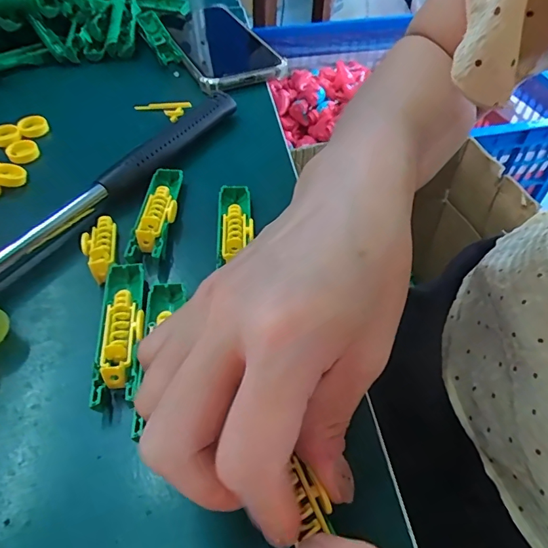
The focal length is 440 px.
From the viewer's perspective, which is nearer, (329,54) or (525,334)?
(525,334)

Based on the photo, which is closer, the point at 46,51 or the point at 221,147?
the point at 221,147

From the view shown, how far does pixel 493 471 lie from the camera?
0.971ft

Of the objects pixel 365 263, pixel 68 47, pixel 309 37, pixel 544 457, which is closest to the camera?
pixel 365 263

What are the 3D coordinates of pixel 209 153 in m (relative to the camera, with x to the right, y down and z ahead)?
(-0.046, -0.085, 0.311)

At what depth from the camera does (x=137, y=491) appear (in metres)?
0.167

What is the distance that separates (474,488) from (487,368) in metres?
0.081

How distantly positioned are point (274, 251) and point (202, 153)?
18.5 cm

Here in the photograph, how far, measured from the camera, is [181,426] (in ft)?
0.412

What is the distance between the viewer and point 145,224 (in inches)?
9.41

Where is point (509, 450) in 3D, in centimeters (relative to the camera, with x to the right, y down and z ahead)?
(15.0, 11.2, 27.8)

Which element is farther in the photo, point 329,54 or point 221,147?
point 329,54

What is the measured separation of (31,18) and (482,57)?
1.213ft

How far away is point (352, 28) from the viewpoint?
123.2cm

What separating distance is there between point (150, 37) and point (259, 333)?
0.361 metres

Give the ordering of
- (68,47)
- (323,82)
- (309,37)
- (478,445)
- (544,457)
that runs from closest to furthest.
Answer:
(544,457) → (478,445) → (68,47) → (323,82) → (309,37)

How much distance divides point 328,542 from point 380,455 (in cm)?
5.2

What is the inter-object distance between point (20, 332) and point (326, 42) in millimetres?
1241

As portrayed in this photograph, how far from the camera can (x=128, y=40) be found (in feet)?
1.306

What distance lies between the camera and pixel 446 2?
244mm

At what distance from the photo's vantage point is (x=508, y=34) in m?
0.200

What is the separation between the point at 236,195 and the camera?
27.3 centimetres

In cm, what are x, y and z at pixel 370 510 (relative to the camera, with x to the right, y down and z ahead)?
(3.7, 9.1, 16.8)
